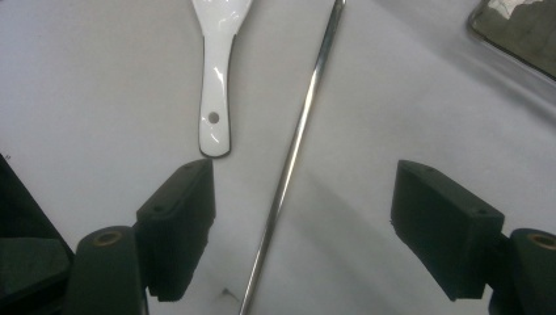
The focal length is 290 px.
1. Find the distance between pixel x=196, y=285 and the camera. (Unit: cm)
14.0 centimeters.
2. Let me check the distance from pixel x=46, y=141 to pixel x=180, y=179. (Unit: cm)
13.5 centimeters.
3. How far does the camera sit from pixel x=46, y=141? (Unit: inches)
6.5 inches.
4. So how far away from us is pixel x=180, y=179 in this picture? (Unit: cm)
8.3 centimeters.
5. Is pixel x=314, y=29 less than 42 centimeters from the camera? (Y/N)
Y.
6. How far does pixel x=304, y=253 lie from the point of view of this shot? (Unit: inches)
5.5 inches.
